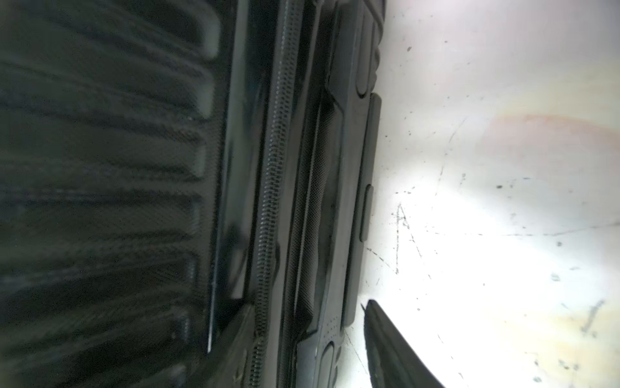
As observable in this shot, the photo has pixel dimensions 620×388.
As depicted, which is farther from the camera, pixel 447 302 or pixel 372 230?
pixel 372 230

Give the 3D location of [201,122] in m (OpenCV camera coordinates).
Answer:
(-0.040, -0.024, 0.082)

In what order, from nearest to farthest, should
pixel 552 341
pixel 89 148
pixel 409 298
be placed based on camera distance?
pixel 89 148
pixel 552 341
pixel 409 298

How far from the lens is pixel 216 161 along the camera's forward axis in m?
0.09

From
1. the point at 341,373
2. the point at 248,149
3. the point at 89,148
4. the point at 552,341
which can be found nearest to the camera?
the point at 89,148

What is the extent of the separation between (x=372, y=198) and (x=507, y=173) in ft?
0.26

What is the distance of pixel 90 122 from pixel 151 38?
30mm

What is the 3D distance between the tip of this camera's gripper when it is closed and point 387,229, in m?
0.10

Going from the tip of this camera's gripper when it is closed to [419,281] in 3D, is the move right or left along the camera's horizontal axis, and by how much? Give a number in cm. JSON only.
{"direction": "right", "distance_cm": 8.0}

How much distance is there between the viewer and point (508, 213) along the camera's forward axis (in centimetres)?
12.7

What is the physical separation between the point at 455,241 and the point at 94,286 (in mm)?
180

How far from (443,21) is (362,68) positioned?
0.09 m

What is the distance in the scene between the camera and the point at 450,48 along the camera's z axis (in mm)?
149

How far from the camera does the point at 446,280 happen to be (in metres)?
0.14

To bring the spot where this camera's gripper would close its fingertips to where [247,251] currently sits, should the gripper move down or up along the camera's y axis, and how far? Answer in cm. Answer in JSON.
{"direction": "up", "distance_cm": 2.7}

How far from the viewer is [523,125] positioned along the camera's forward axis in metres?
0.12

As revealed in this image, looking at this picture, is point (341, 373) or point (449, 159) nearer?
point (449, 159)

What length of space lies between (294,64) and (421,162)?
116mm

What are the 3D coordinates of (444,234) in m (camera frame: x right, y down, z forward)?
(0.093, 0.027, 0.147)

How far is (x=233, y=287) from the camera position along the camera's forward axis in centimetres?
9.1

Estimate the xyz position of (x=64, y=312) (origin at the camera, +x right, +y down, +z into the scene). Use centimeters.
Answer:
(-7.0, 3.2, 6.2)

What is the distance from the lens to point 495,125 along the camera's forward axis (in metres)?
0.13

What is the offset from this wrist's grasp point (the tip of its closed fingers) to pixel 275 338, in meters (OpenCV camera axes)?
(-0.016, 0.015, 0.009)

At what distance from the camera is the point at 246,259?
91 mm

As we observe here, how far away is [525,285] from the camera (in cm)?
12.1

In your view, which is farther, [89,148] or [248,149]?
[248,149]

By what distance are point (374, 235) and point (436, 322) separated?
6.7 cm
